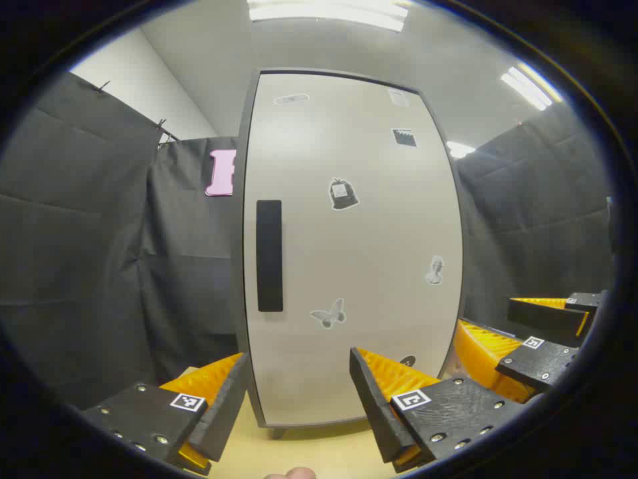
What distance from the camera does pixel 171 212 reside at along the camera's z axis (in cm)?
78.3

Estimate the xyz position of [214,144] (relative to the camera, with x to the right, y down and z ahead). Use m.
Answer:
(-0.550, -0.593, 0.947)

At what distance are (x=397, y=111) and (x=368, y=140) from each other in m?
0.132

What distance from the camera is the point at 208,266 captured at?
0.780 metres

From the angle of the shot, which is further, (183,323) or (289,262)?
(183,323)

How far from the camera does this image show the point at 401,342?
306 millimetres

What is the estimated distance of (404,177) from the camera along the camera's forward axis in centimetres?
33.0

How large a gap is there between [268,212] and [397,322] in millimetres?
279

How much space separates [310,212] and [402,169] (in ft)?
0.612

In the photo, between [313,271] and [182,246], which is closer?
[313,271]

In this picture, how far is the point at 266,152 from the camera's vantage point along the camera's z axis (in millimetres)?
303

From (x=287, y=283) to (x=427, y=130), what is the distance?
432mm

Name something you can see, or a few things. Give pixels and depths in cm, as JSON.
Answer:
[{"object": "dark vertical handle", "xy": [270, 255], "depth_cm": 28.1}, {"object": "tall pale cabinet", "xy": [353, 253], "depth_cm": 30.5}]

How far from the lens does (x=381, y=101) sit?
34.9 centimetres

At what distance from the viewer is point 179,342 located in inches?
27.63

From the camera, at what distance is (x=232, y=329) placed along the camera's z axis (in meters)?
0.766

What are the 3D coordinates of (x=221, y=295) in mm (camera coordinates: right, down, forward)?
(-393, 259, 776)

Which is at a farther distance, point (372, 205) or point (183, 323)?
point (183, 323)
